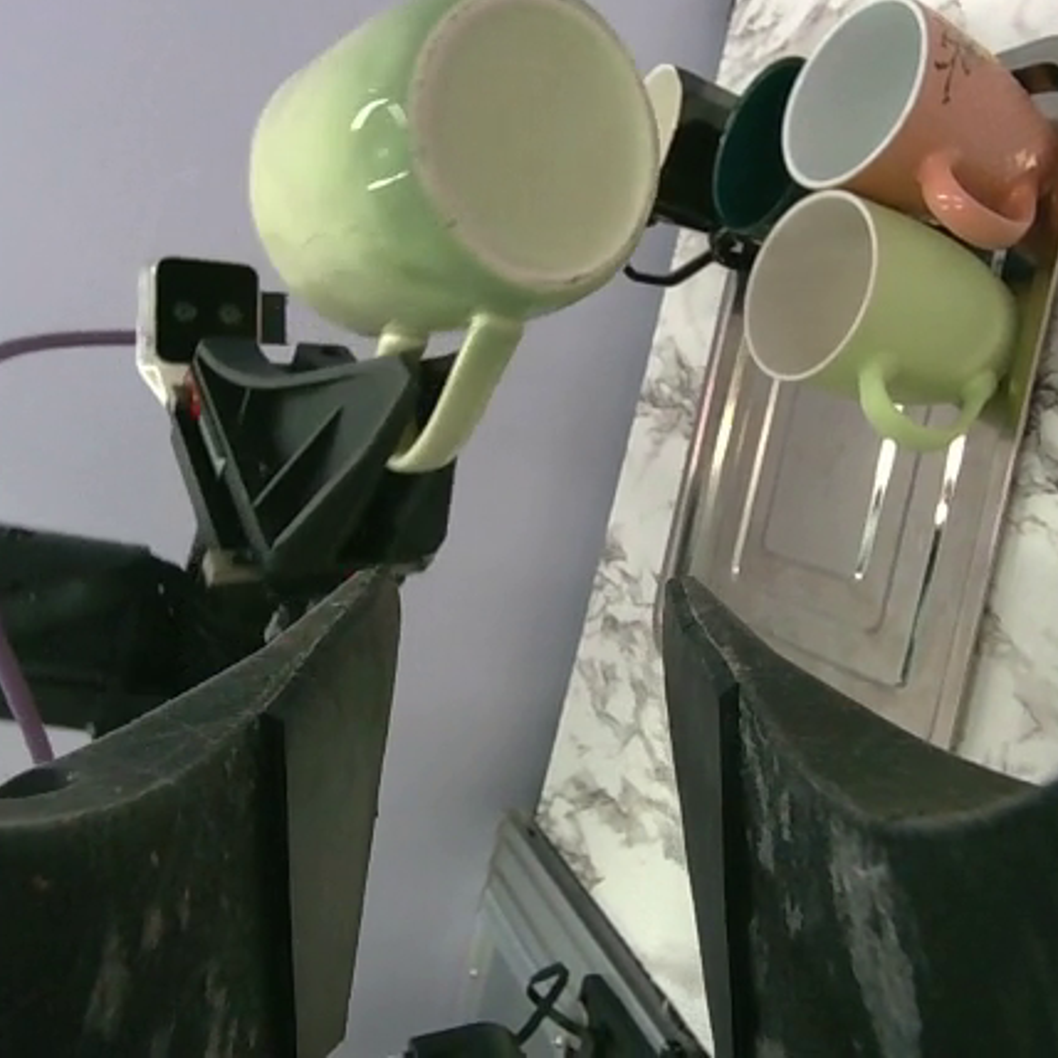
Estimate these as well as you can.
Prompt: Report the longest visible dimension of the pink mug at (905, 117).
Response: 4.5 inches

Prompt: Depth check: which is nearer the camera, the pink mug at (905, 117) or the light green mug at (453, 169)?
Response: the light green mug

